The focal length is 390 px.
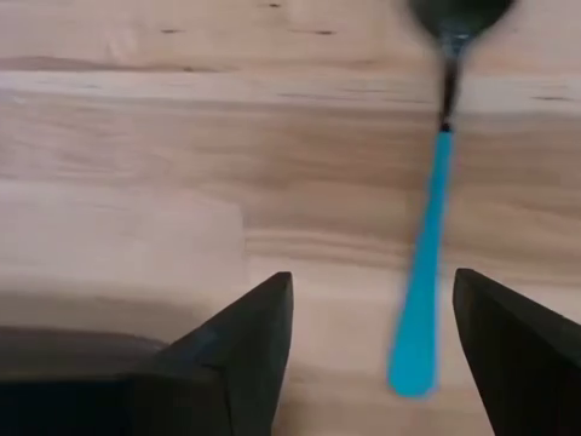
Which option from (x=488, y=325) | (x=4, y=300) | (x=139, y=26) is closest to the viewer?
(x=488, y=325)

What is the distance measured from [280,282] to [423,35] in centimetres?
9.4

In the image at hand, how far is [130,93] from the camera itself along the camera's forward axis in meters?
0.16

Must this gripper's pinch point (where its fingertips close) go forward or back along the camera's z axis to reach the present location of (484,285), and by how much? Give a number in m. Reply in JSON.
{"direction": "back", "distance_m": 0.020}

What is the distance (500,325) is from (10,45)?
0.19 m

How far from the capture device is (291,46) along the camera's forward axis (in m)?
0.14

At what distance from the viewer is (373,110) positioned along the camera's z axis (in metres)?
0.14

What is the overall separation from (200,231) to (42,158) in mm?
71

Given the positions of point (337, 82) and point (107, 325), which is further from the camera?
point (107, 325)

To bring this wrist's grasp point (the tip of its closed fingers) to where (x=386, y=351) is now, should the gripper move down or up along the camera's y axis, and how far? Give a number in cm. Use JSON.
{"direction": "down", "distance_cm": 3.7}

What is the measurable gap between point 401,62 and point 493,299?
87mm

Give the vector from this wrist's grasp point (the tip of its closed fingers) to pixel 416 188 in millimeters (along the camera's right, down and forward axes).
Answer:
(23, -30, 33)

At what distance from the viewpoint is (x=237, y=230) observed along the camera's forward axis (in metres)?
0.16

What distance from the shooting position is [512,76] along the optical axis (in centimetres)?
12.2

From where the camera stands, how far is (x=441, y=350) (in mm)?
155

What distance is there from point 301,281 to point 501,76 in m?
0.10

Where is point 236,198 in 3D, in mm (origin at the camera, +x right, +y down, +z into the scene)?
(-20, -8, 158)

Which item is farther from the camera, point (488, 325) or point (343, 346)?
point (343, 346)

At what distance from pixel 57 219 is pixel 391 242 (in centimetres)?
14.2

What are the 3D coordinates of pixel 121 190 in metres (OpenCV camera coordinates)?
(-0.068, -0.011, 0.169)

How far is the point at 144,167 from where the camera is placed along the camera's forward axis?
16.3 cm

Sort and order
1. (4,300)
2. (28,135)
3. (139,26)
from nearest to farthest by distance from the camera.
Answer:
(139,26), (28,135), (4,300)

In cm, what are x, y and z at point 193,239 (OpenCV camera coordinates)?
(-3.9, 0.9, 16.7)

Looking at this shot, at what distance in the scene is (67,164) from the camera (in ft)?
0.56

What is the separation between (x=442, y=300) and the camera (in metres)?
0.15

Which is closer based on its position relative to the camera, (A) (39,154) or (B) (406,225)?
(B) (406,225)

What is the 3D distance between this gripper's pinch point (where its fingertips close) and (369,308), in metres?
0.05
